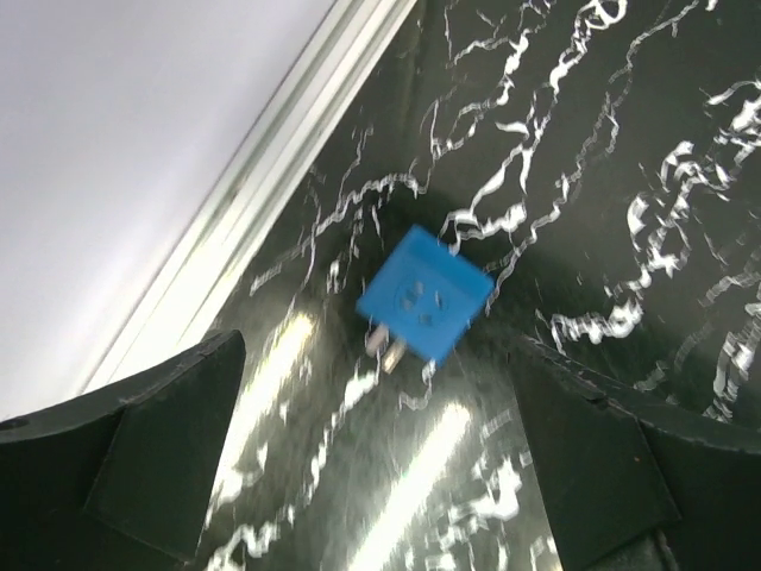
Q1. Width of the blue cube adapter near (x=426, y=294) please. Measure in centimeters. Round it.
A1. Approximately 6 centimeters.

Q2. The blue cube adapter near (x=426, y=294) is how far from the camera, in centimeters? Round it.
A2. Approximately 27 centimeters.

